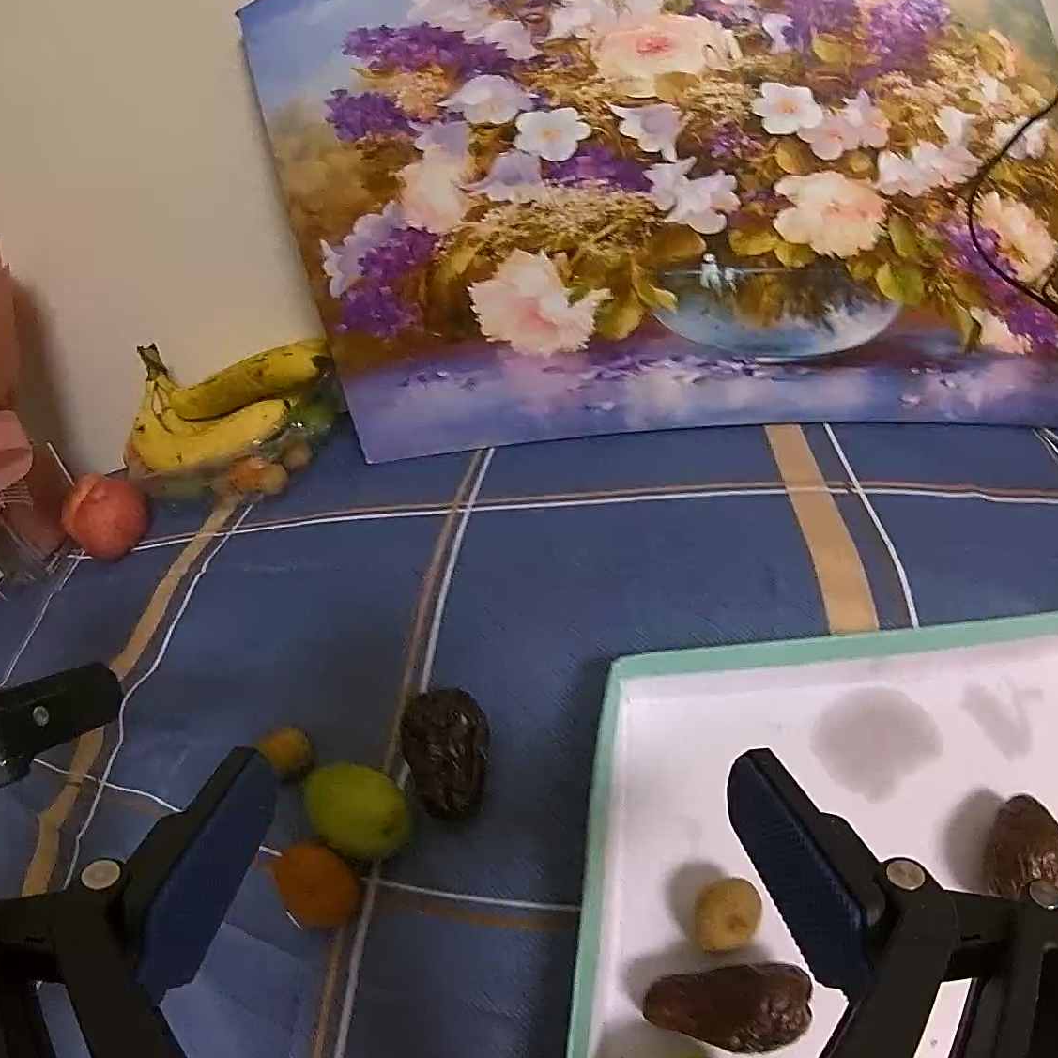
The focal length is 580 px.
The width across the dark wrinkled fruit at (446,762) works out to 0.04 m.
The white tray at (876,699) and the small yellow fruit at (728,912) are 0.11 m apart.
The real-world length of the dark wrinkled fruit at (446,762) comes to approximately 0.05 m.
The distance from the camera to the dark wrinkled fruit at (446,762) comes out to 0.22 m.
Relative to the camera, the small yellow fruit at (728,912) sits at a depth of 0.15 m.
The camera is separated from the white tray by 0.20 m.
